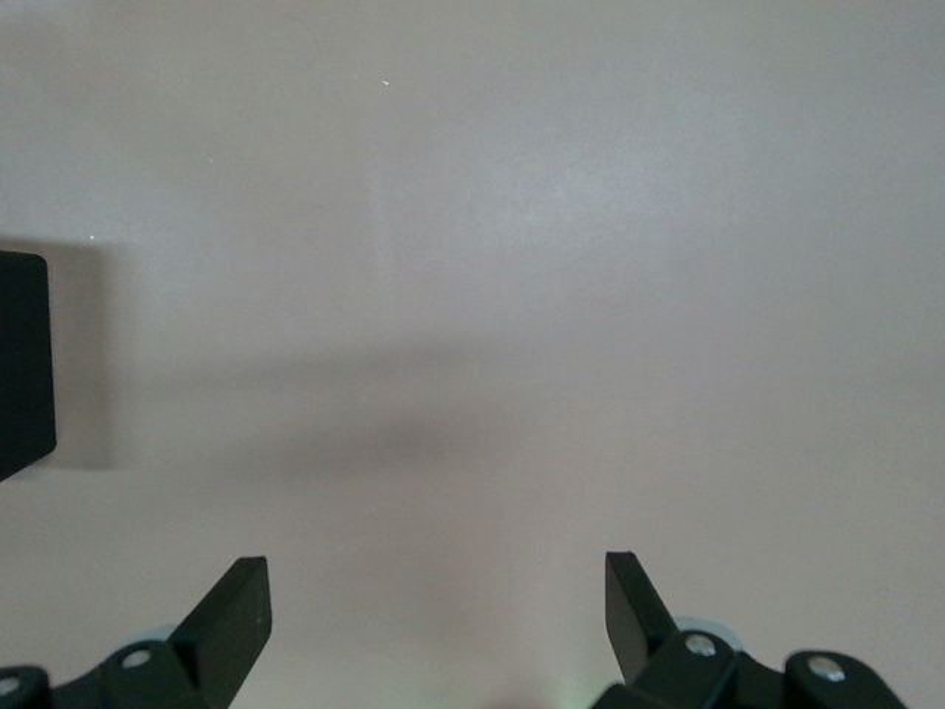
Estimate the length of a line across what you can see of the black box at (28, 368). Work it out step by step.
Real size ≈ 22.1 cm
Edge pixels: (28, 254), (28, 466)
Size in the image = 466 − 254 = 212 px
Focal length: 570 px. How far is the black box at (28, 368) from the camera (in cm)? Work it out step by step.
Depth = focal length × real size ÷ size in the image = 570 × 22.1 ÷ 212 = 59.4 cm
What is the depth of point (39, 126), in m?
0.59
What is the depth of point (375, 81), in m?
0.58
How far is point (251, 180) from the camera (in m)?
0.60
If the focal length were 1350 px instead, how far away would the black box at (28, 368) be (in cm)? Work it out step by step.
Depth = focal length × real size ÷ size in the image = 1350 × 22.1 ÷ 212 = 140.7 cm
